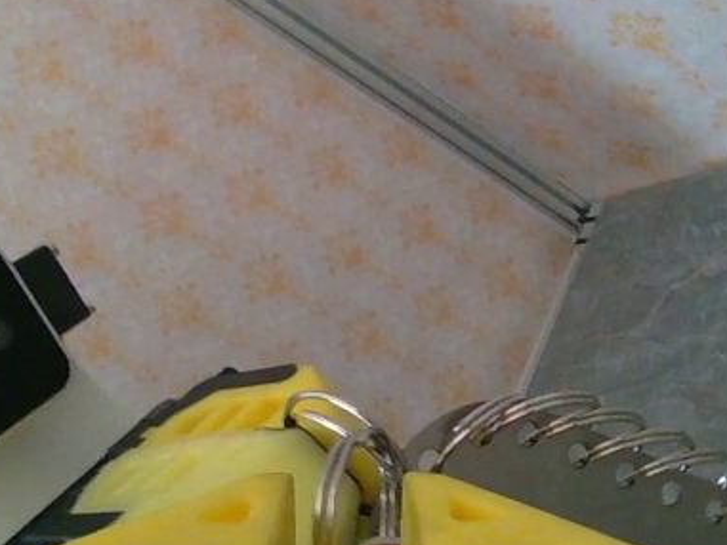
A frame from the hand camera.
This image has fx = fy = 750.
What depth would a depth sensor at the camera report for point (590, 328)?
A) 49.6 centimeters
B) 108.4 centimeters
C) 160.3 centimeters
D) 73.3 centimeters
D
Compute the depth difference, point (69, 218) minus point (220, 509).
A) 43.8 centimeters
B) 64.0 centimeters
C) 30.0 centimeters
B
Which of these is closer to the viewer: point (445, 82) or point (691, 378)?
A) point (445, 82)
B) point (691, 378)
B
